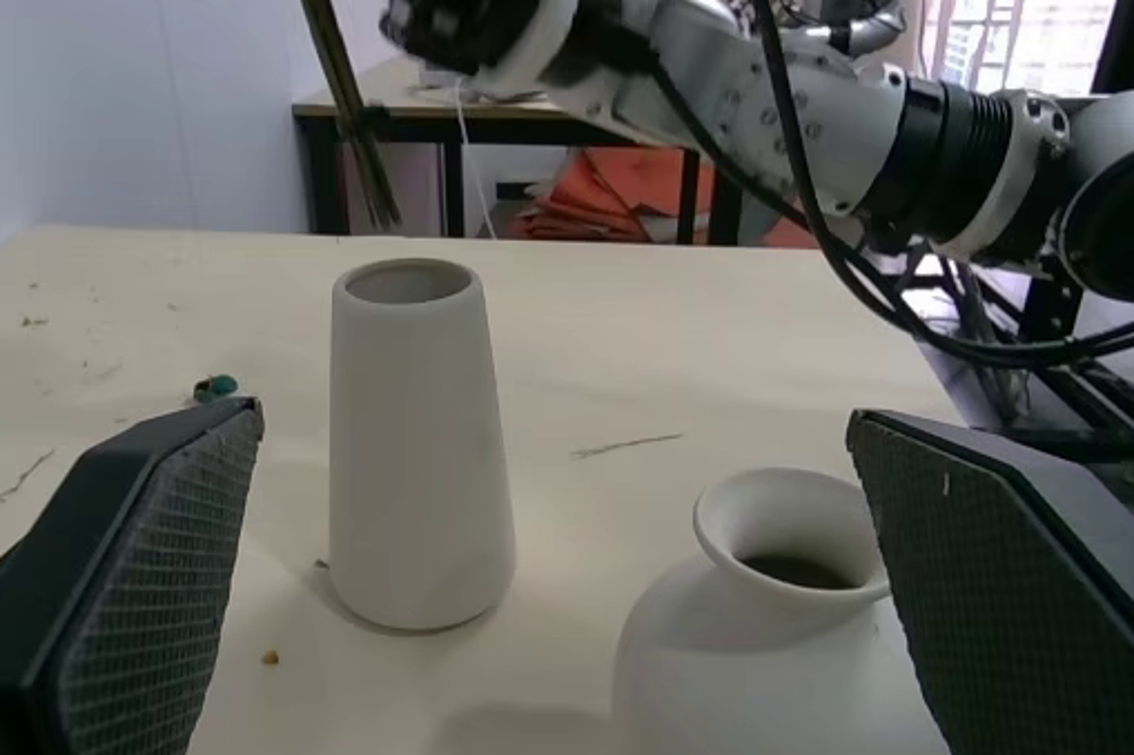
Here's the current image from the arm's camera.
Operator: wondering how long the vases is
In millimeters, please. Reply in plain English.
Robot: Probably 148 mm.
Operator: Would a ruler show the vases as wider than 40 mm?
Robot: yep
